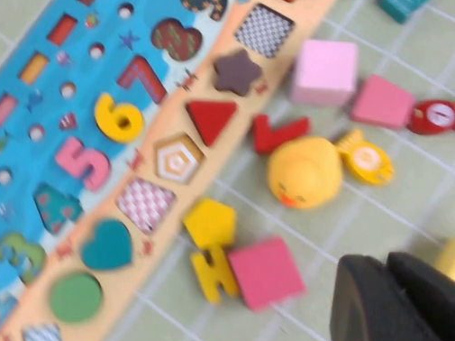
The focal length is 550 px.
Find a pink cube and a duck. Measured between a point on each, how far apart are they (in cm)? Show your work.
Pink cube: at (266, 272), depth ~ 33.7 cm
Duck: at (304, 170), depth ~ 35.2 cm
Gap in the image plane ~ 6.8 cm
Depth gap = 35.2 - 33.7 = 1.5 cm
Total distance = sqrt(gap in the image plane**2 + depth gap**2) = sqrt(6.8**2 + 1.5**2) = 7.0 cm
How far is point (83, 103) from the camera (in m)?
0.41
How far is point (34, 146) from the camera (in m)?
0.41
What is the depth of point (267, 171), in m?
0.39
